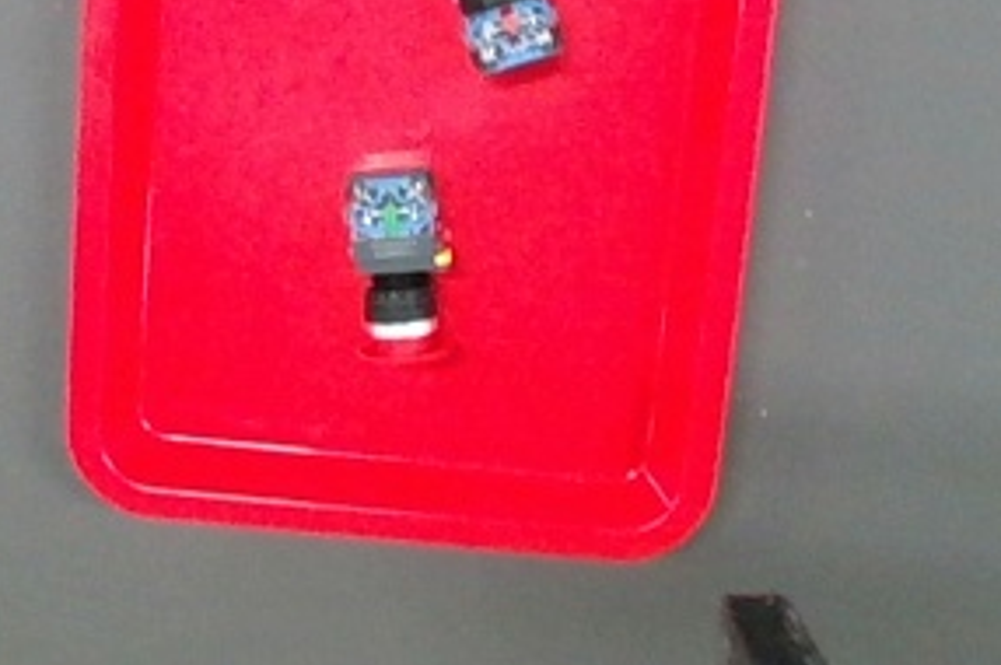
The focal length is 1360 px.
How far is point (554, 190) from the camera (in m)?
0.555
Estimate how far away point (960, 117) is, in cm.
54.6
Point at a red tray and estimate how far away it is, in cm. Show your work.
Pixel: (274, 40)
Edge pixels: (80, 90), (757, 144)
Size in pixels = √((757 − 80)² + (144 − 90)²) = 679 px
Physical size ≈ 26.6 cm
Distance = focal length × physical size ÷ size in pixels = 1360 × 26.6 ÷ 679 = 53.3 cm
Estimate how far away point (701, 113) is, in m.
0.542
